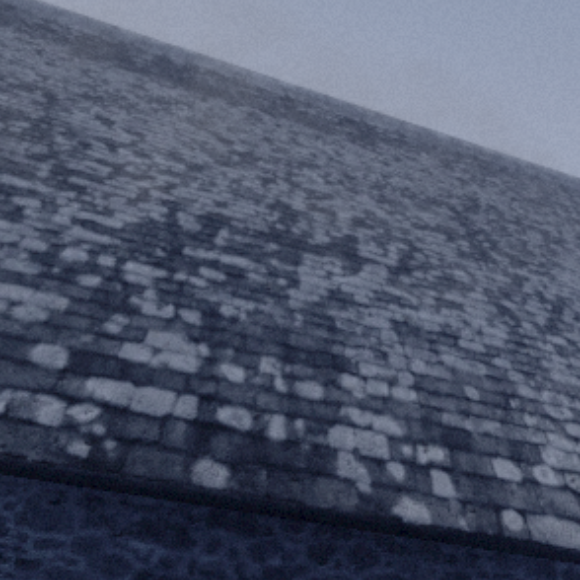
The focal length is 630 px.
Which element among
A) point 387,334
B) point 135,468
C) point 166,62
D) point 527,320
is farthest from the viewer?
point 166,62

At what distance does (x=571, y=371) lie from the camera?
29.4 feet

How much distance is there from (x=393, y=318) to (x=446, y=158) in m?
5.91

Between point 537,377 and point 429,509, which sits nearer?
point 429,509

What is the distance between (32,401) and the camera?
20.6 feet

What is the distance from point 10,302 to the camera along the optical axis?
274 inches

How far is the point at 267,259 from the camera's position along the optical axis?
8719 millimetres

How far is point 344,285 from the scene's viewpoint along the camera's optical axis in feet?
28.9

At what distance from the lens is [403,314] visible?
8.70 metres

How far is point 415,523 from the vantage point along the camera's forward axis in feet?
21.5

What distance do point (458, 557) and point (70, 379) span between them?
426 cm

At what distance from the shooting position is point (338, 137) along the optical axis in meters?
12.3

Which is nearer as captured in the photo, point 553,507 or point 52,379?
point 52,379

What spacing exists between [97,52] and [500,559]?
10518 millimetres

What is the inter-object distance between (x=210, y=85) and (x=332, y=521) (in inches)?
344

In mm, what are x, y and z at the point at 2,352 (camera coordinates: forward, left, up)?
(6522, 2673, -516)

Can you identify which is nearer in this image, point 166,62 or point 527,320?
point 527,320

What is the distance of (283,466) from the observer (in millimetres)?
6563

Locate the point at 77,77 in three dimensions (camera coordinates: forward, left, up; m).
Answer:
(10.90, 3.63, 3.72)

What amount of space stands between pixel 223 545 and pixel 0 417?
230cm

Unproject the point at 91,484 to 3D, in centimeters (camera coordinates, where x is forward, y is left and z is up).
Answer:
(601, 165, -159)

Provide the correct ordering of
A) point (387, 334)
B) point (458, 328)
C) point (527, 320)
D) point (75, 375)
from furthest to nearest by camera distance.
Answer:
point (527, 320) → point (458, 328) → point (387, 334) → point (75, 375)

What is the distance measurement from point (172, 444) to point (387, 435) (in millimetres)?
2318
